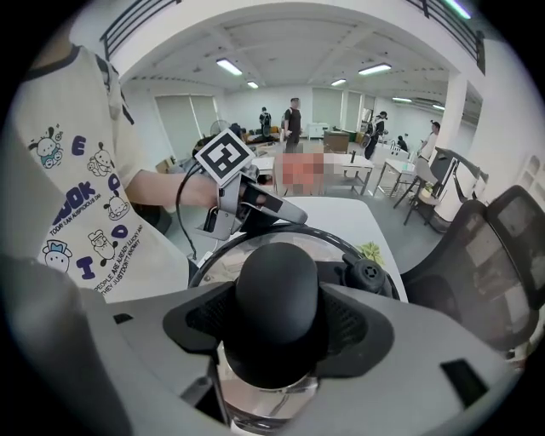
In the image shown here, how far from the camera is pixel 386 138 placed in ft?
11.070

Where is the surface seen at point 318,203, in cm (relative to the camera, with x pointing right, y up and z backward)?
(18.6, 6.9, -56.1)

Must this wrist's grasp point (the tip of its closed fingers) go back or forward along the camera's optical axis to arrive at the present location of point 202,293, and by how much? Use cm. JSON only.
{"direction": "back", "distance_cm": 3.4}

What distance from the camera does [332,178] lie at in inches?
78.40

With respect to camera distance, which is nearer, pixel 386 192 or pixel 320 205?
pixel 320 205

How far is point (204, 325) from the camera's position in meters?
0.063

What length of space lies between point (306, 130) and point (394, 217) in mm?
5183

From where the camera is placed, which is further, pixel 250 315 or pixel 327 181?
pixel 327 181

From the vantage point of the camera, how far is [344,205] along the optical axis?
0.535 m

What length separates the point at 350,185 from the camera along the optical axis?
184.9cm

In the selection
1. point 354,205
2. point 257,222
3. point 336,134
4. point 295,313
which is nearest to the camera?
point 295,313

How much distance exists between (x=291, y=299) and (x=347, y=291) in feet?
0.131

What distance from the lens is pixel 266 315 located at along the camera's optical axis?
0.078 meters

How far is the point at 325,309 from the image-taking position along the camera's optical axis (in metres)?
0.085

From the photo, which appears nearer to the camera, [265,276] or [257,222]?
[265,276]

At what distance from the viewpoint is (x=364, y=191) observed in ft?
6.046

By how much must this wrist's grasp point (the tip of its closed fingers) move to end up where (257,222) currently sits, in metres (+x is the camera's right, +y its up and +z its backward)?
(-0.026, 0.047, -0.113)

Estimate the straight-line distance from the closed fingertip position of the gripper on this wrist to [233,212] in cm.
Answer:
11.2

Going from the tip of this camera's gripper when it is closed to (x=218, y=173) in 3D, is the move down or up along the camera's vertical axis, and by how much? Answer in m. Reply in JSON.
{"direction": "up", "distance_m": 0.116}

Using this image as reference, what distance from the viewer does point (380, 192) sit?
1897 millimetres

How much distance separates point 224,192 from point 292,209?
105 millimetres

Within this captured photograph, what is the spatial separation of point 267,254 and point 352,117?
6692mm

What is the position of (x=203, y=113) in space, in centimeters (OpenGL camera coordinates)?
(-245.5, 357.4, -327.3)

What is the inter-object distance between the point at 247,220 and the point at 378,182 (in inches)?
110.12

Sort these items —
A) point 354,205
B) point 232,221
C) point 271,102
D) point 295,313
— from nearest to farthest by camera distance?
1. point 295,313
2. point 232,221
3. point 354,205
4. point 271,102

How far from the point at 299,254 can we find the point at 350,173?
2370mm

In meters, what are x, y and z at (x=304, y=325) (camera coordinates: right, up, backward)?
(0.019, -0.074, -0.074)
